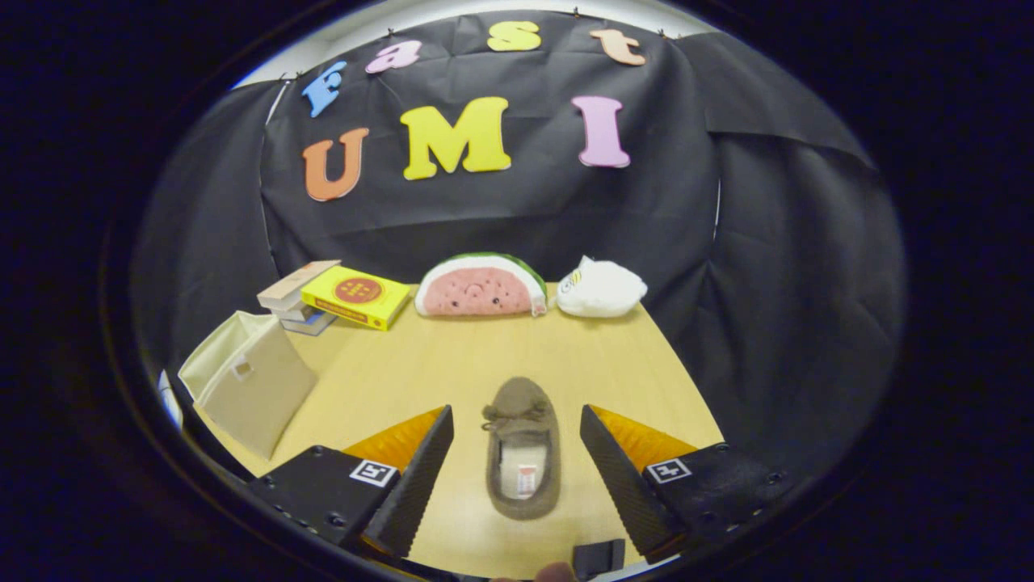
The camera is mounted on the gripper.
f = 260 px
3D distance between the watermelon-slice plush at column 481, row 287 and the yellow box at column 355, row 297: 32.6 cm
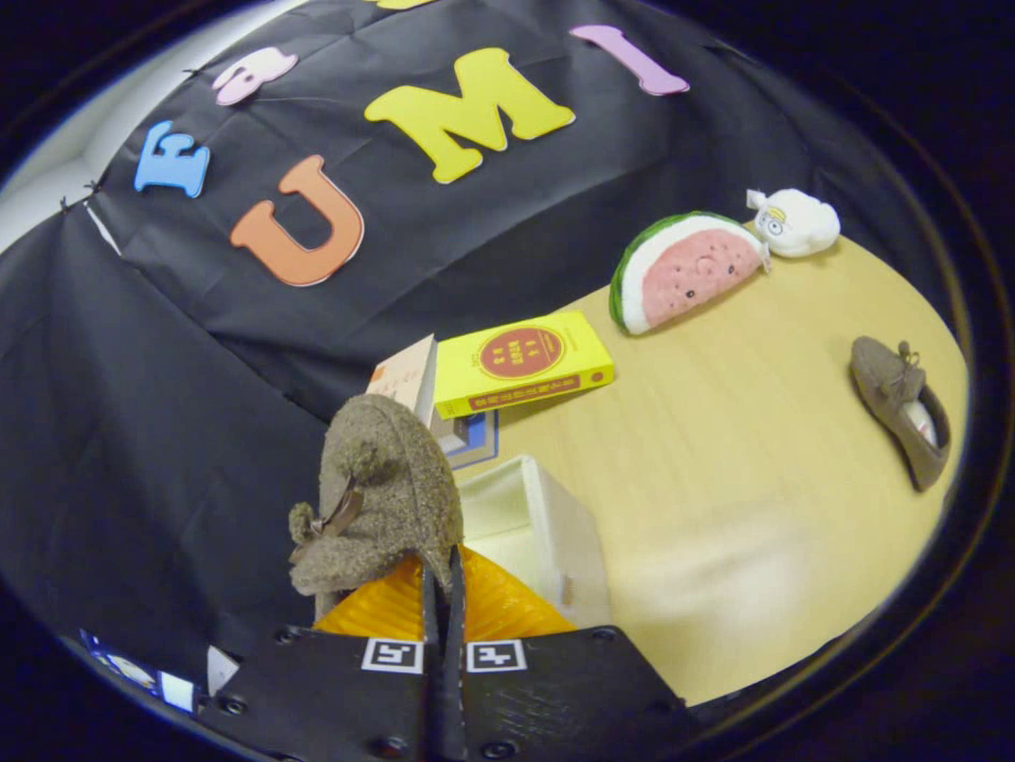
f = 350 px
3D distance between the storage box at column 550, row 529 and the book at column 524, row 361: 33.5 cm
